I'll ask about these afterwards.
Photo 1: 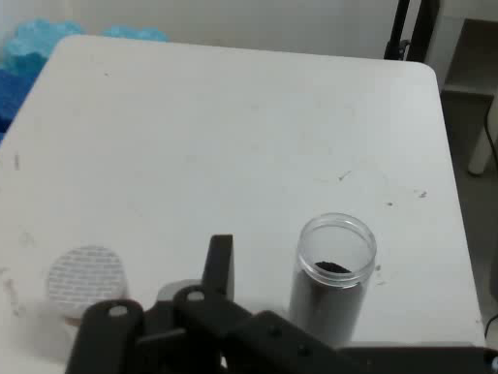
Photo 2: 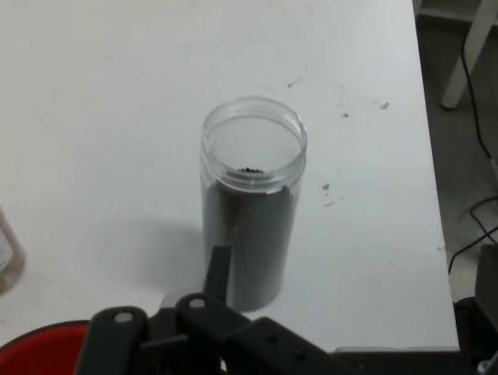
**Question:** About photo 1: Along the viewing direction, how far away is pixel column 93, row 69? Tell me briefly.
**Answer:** Approximately 88.8 cm.

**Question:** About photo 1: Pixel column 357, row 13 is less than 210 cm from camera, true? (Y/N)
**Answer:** Y

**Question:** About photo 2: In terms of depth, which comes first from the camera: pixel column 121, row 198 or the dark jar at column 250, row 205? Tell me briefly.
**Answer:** The dark jar at column 250, row 205, I think.

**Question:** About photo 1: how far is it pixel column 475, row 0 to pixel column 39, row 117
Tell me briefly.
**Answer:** Just about 91.6 cm.

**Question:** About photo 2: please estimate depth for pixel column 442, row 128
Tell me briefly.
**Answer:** Maybe 133.0 cm.

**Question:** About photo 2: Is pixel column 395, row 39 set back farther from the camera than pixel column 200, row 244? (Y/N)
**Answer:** Y

